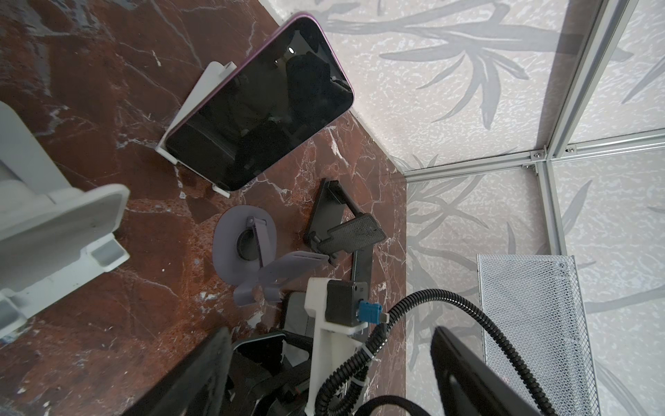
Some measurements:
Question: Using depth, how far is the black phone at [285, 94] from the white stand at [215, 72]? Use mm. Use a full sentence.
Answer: A straight line from the black phone at [285, 94] to the white stand at [215, 72] would be 118 mm long.

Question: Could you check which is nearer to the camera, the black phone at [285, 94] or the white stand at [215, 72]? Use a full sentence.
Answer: Checking the black phone at [285, 94] against the white stand at [215, 72], the one with less depth is the black phone.

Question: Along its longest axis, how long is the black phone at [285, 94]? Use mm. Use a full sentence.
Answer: The longest side of the black phone at [285, 94] is approximately 145 mm.

